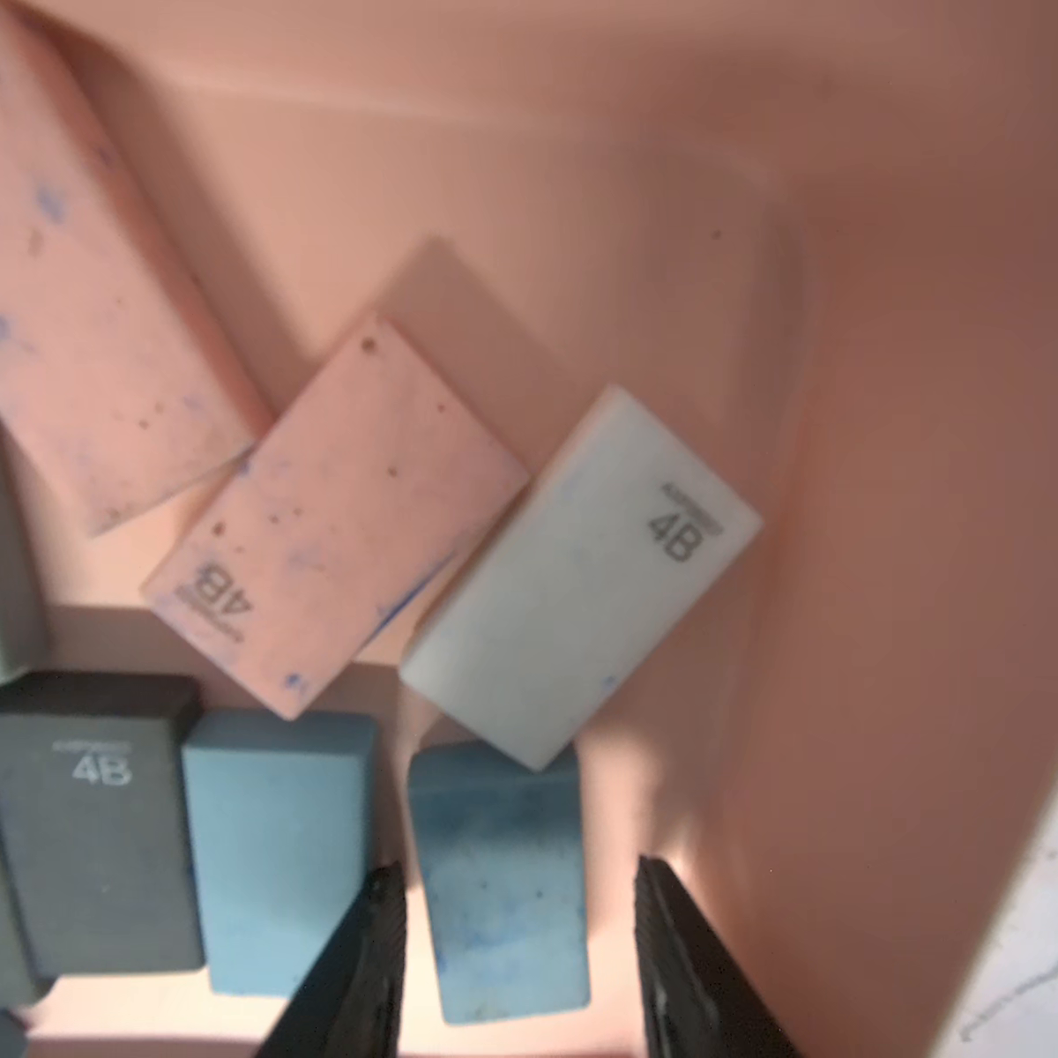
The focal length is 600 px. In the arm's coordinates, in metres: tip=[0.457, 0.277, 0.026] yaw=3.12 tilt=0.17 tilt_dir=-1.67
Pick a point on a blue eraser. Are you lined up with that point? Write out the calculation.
Blue eraser: pixel (498, 897)
Going straight down, the gripper lands at: (506, 884)
Gap right in the picture ≈ -0.001 m
Gap up in the picture ≈ 0.002 m
Picture right, in the arm's axes = (cos(yaw), sin(yaw)) = (cos(3.12), sin(3.12)) = (-1.000, 0.022)
Picture up, in the arm's axes = (-sin(yaw), cos(yaw)) = (-0.022, -1.000)
Move = gap right * picture right + gap up * picture up = -0.001 * (-1.000, 0.022) + 0.002 * (-0.022, -1.000) = (0.001, -0.002) m
New position = tip + move = (0.457, 0.277) + (0.001, -0.002) = (0.458, 0.275) m
Distance to move = sqrt(0.001^2 + (-0.002)^2) = 0.002 m
Lined up (within 0.02 m)? 0.002 < 0.02, so yes
